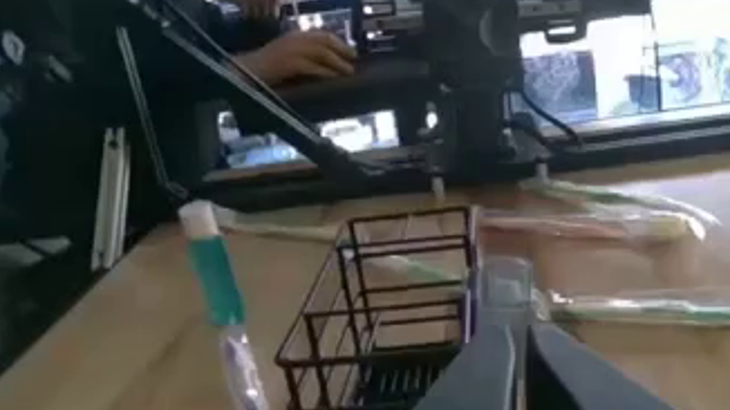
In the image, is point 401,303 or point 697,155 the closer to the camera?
point 401,303

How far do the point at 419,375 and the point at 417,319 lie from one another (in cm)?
6.5

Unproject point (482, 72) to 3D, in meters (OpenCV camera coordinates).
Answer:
(0.115, -0.128, 0.697)

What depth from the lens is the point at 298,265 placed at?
558mm

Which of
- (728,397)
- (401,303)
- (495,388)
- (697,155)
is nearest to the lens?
(495,388)

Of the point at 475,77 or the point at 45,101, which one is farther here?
the point at 45,101

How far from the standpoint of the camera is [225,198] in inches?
30.06

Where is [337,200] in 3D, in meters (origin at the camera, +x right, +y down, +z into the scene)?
(-0.024, -0.004, 0.708)

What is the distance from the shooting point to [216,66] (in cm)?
76.0

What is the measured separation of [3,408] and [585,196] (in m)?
0.444

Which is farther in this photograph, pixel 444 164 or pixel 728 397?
pixel 444 164

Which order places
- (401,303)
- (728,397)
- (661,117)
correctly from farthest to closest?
(661,117), (401,303), (728,397)

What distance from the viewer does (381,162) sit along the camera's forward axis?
0.741 meters

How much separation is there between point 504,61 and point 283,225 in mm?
262

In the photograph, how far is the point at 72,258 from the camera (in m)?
0.703

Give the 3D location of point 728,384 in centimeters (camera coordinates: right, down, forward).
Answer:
(18.6, 9.2, 34.7)

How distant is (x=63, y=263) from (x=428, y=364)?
0.428 metres

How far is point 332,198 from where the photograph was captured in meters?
0.716

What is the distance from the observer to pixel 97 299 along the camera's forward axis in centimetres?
59.1

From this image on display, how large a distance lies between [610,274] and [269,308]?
23.0 cm

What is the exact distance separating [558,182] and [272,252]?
0.254 meters

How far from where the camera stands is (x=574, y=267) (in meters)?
0.493

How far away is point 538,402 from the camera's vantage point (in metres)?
0.088
